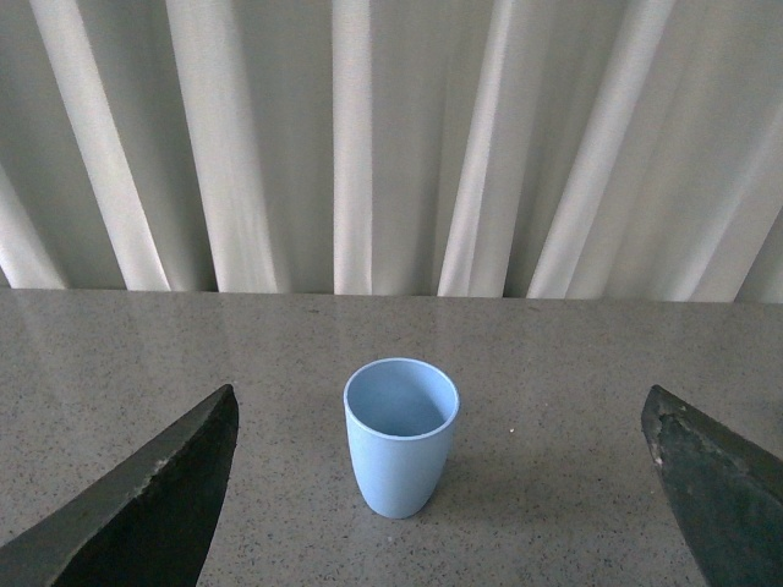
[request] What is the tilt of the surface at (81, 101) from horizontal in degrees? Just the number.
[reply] 86
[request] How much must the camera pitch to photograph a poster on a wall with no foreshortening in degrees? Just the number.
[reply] 31
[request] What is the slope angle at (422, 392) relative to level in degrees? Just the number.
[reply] 85
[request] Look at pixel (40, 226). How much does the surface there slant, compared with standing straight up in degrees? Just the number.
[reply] 2
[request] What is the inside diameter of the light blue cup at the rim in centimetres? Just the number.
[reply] 7.6
